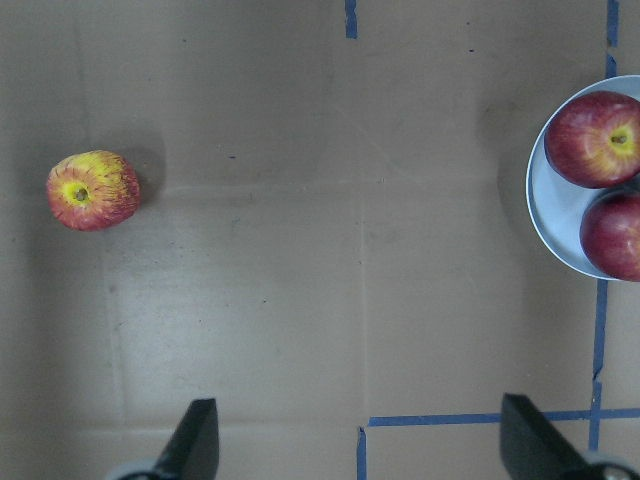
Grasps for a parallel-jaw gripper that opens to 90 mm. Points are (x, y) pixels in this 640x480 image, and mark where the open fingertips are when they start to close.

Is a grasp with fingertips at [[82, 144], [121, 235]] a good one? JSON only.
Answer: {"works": true}

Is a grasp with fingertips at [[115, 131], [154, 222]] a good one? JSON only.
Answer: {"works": false, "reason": "slips"}

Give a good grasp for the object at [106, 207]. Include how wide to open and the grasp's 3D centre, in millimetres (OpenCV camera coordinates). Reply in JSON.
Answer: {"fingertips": [[92, 140], [106, 240]], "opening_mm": 88, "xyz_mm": [-195, -44, 408]}

